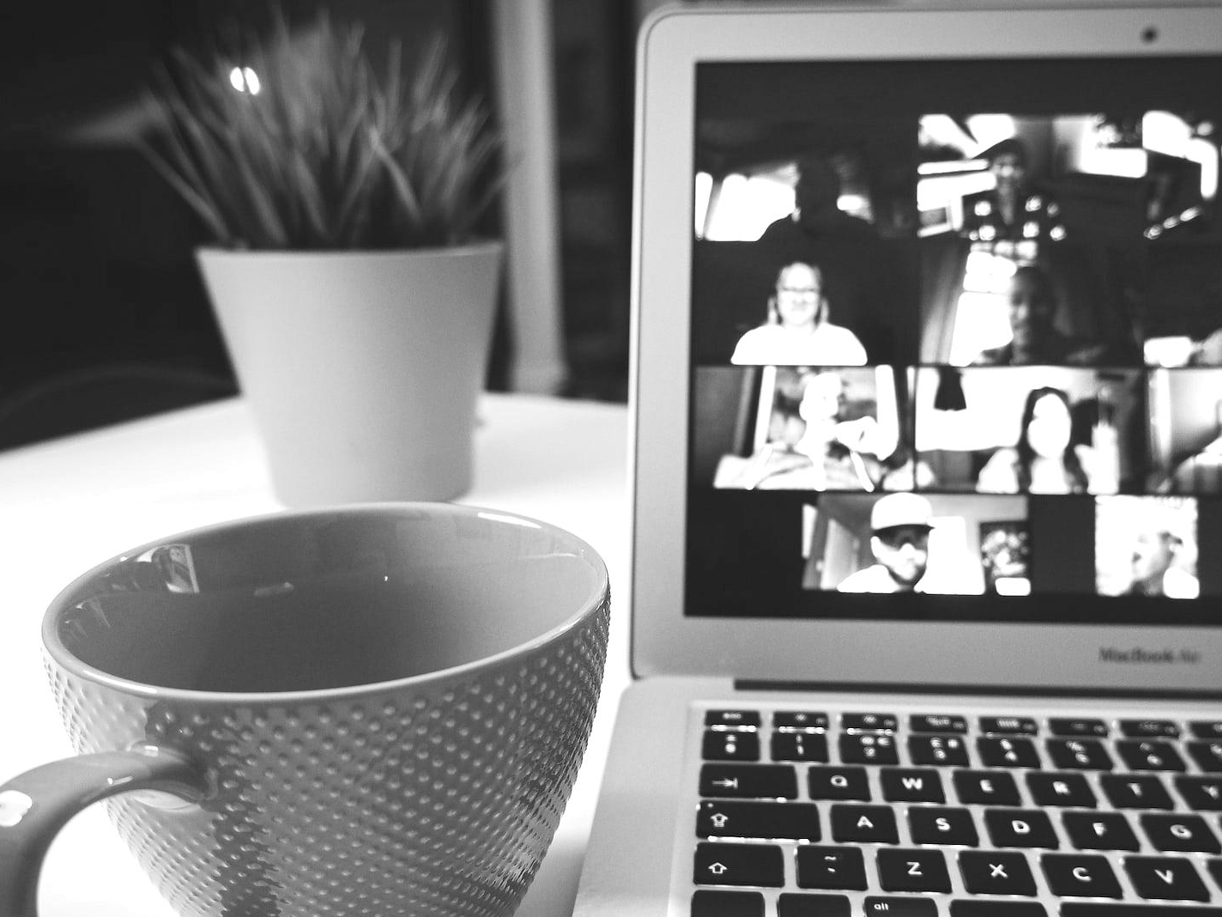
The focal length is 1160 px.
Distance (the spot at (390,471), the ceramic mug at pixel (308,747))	29.8 centimetres
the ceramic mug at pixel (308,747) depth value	19.5 centimetres
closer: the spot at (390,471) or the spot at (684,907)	The spot at (684,907)
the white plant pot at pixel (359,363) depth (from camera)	45.7 centimetres
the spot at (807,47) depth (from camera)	35.2 centimetres
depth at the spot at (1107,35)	34.9 centimetres
